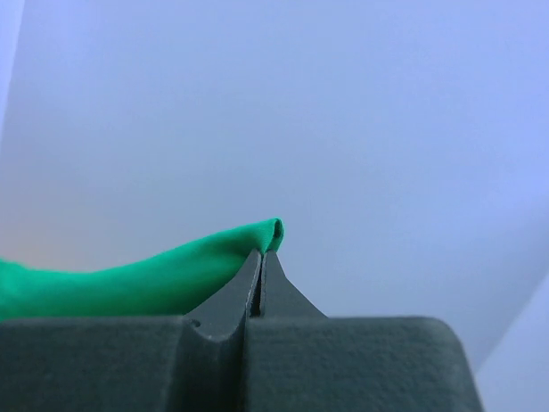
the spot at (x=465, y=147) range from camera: 59cm.
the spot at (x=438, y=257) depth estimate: 63cm.
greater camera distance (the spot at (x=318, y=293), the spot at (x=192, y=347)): The spot at (x=318, y=293).
